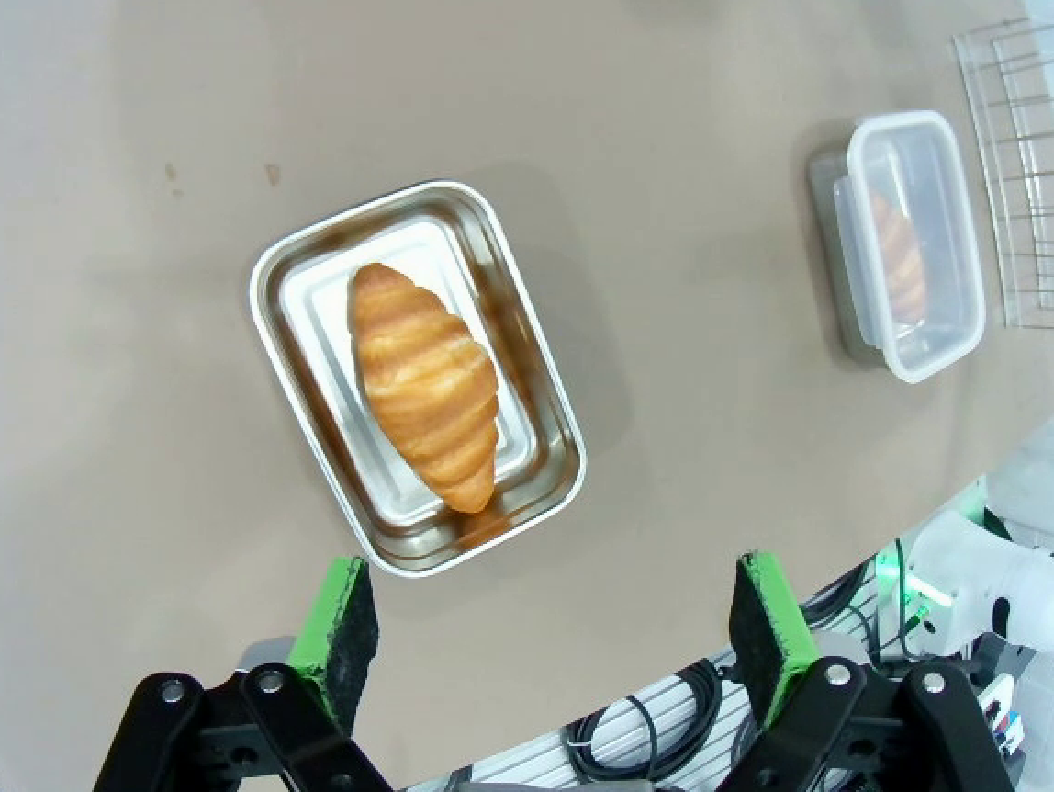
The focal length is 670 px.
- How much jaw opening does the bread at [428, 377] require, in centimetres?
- 6.5 cm
